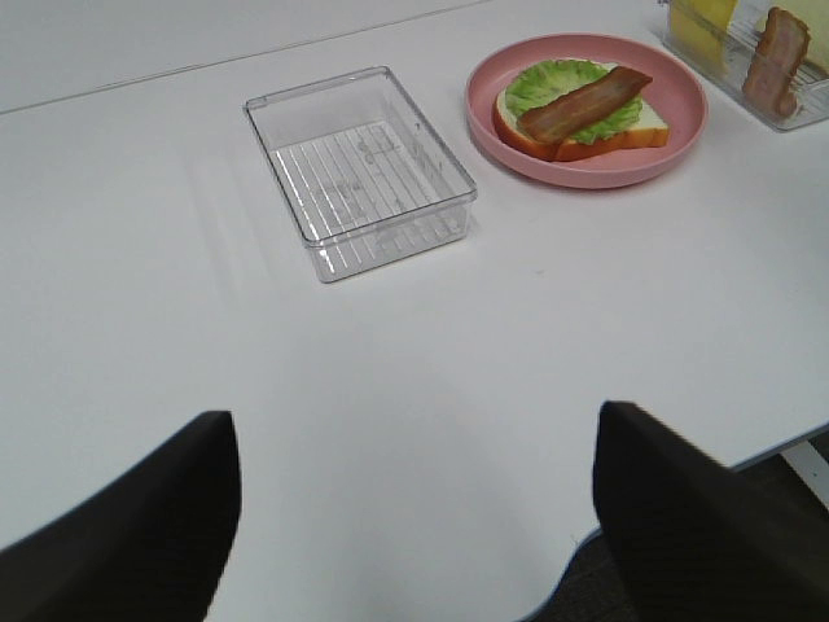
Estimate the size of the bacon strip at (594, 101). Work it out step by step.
Physical size ≈ 12.1 cm
Edge pixels: (528, 134), (647, 76)
Size in pixels = √((647 - 528)² + (134 - 76)²) = 132 px
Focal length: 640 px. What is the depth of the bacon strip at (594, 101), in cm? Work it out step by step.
Distance from the camera = focal length · physical size / size in pixels = 640 · 12.1 / 132 = 58.7 cm
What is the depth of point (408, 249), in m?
0.484
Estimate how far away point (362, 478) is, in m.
0.375
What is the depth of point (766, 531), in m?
0.076
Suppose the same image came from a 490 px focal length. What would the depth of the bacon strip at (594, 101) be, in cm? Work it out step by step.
Distance from the camera = focal length · physical size / size in pixels = 490 · 12.1 / 132 = 44.9 cm
